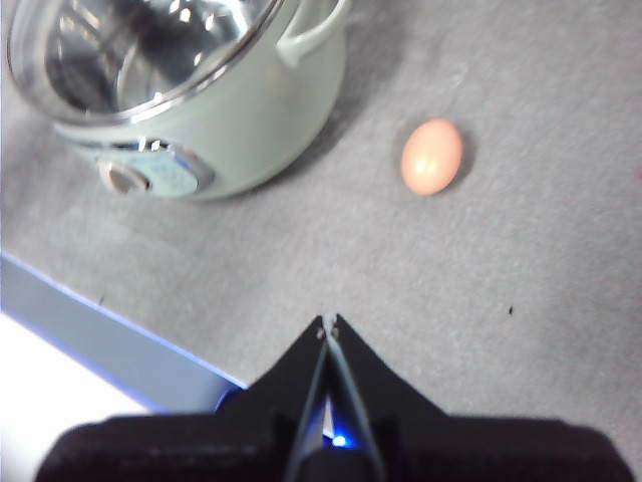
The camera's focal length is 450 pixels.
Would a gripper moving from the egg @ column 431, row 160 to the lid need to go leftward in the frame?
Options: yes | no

yes

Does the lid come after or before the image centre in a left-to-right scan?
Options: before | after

before

